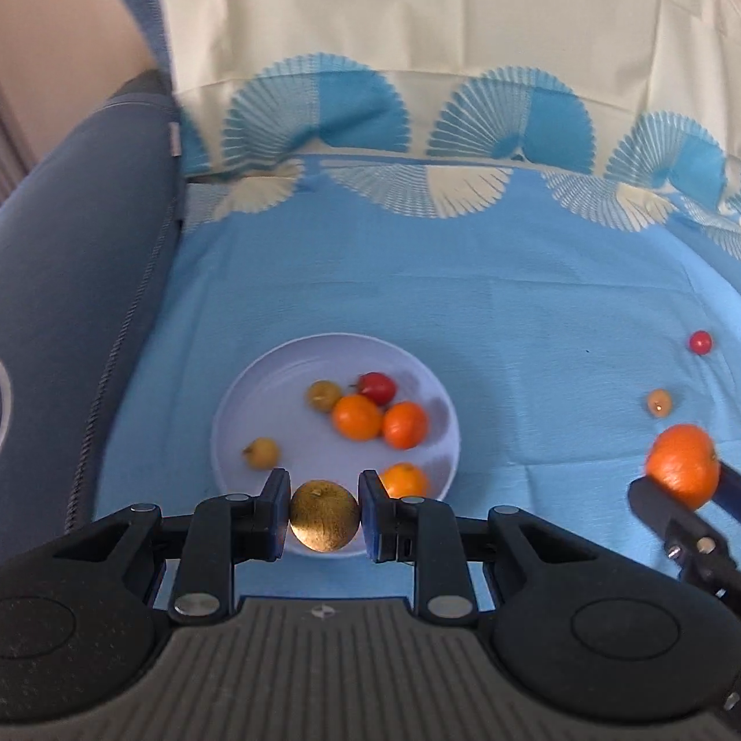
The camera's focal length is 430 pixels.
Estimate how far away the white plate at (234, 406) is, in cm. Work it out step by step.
Actual size ≈ 19.8 cm
Edges: (217, 412), (456, 417)
Size in the image = √((456 − 217)² + (417 − 412)²) = 239 px
Depth = focal length × actual size ÷ size in the image = 430 × 19.8 ÷ 239 = 35.6 cm
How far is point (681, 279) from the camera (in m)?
0.424
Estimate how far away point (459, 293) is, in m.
0.440
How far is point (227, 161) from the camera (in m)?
0.546
